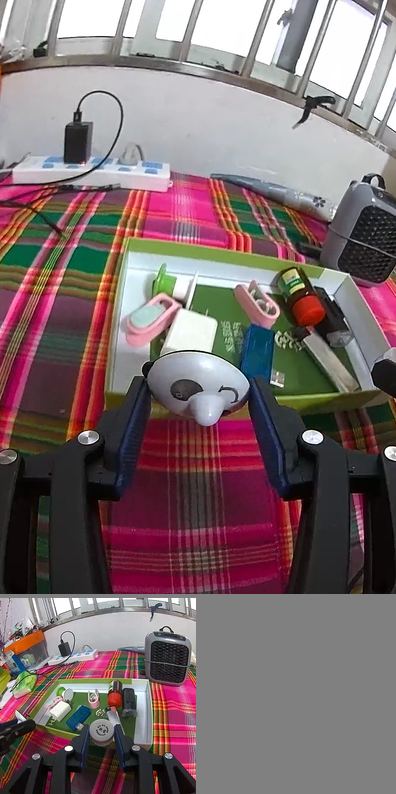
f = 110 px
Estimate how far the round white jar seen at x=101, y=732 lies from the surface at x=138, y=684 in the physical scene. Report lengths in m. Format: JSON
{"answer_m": 0.162}

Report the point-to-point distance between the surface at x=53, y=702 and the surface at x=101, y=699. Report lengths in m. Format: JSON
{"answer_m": 0.114}

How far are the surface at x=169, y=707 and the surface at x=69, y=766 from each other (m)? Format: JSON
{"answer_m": 0.212}

